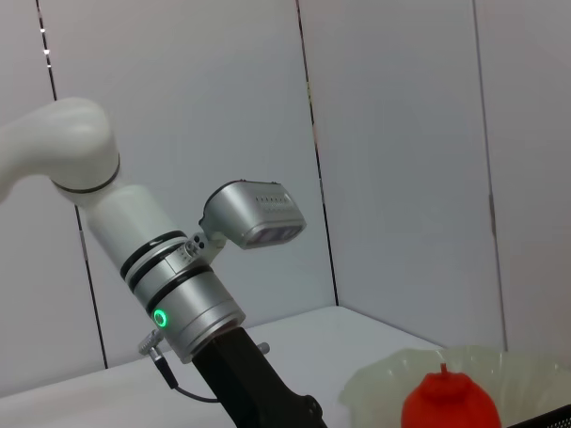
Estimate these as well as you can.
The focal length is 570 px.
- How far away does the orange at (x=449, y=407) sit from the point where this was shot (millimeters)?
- 499 millimeters
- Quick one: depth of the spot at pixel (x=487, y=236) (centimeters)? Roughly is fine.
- 66 centimeters
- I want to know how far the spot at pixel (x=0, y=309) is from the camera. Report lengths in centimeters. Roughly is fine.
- 82 centimeters
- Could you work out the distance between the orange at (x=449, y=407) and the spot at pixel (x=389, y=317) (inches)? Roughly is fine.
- 15 inches
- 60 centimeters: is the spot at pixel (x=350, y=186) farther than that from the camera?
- yes
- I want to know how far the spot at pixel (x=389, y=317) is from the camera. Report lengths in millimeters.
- 881 millimeters
